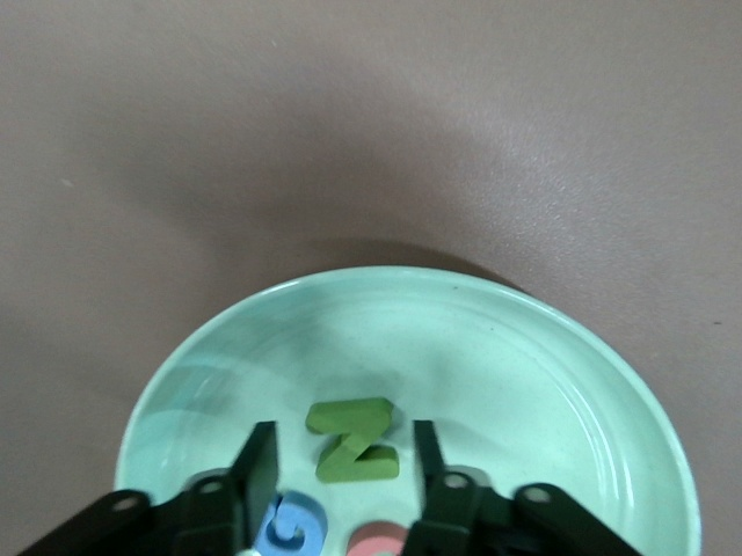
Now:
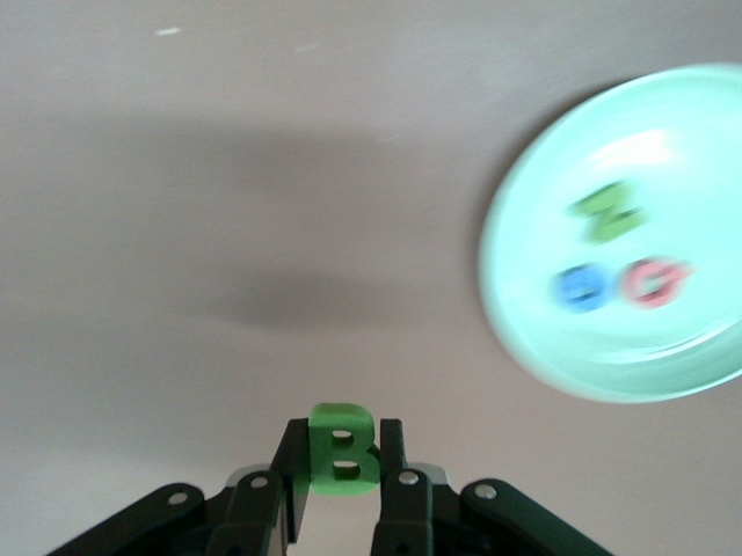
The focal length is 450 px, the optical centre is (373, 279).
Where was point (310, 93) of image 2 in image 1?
out of view
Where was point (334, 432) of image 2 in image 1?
moved
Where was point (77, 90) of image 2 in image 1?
out of view
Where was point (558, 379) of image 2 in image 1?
out of view
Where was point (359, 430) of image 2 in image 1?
moved
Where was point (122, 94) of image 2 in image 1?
out of view
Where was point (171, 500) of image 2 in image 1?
on the gripper
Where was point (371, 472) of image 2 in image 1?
moved
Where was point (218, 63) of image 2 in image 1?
out of view
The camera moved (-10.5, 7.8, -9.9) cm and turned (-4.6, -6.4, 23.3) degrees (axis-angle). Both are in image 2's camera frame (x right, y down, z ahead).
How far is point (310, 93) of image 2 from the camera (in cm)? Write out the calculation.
In image 1: out of view, so can't triangulate
Depth: about 26.3 cm
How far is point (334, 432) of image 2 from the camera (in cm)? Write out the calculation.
In image 1: it moved, so can't triangulate
Depth: about 15.2 cm
